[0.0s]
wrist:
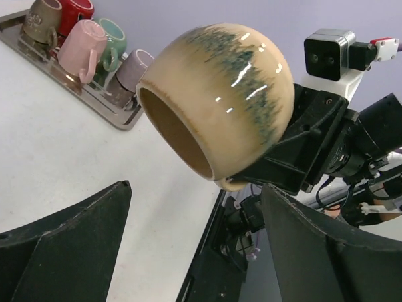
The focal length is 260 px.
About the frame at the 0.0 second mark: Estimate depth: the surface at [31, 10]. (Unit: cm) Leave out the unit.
56.2

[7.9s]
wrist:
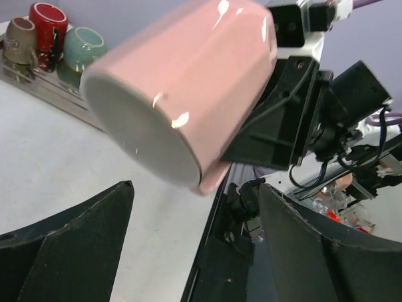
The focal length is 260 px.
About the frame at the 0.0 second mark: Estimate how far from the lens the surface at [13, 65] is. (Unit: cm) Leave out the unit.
52.3

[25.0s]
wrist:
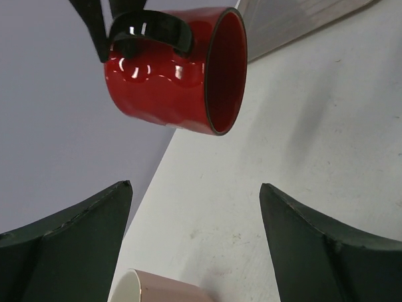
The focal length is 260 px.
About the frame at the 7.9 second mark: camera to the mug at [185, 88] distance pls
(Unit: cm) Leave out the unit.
10.9

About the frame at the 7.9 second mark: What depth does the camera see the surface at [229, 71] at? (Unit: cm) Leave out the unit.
12.8

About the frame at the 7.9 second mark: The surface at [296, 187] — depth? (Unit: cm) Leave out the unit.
59.5

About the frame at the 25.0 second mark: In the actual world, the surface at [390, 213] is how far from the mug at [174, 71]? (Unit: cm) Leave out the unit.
20.1

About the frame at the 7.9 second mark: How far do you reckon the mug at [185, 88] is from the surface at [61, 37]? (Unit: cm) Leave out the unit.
70.0

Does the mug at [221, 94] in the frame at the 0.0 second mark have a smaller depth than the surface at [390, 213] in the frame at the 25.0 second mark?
yep

